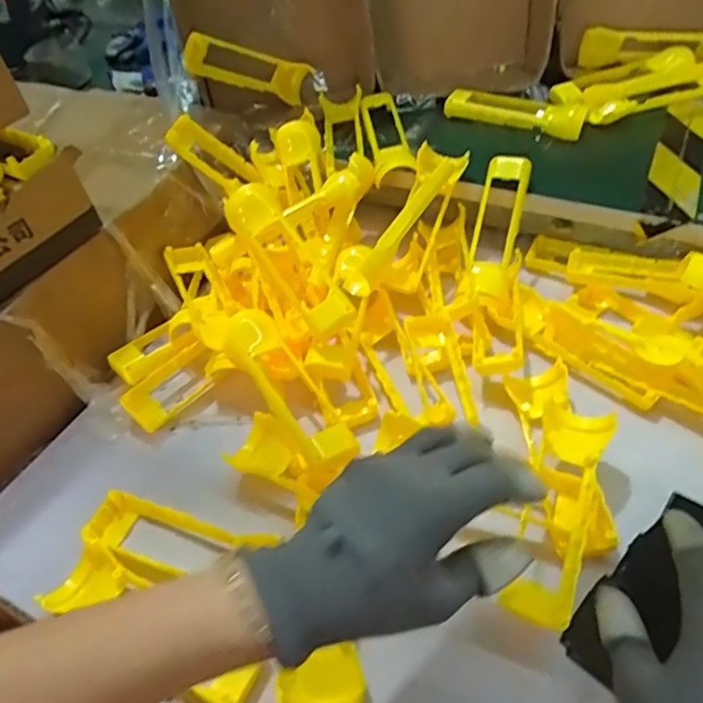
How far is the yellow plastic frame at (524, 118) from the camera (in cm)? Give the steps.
Opposite edges: (444, 105), (584, 122)
Real span ~ 16.7 cm
Span in pixels = sqrt((584 - 444)**2 + (122 - 105)**2) = 141 px
Focal length ~ 580 px
Depth = focal length * real span / span in pixels = 580 * 16.7 / 141 = 68.7 cm
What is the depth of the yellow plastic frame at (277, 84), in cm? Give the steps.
Opposite edges: (182, 50), (302, 85)
Real span ~ 15.2 cm
Span in pixels = sqrt((302 - 182)**2 + (85 - 50)**2) = 125 px
Depth = focal length * real span / span in pixels = 580 * 15.2 / 125 = 70.5 cm
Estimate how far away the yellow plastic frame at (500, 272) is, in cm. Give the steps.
Opposite edges: (511, 156), (485, 297)
Real span ~ 14.1 cm
Span in pixels = sqrt((511 - 485)**2 + (297 - 156)**2) = 143 px
Depth = focal length * real span / span in pixels = 580 * 14.1 / 143 = 57.2 cm
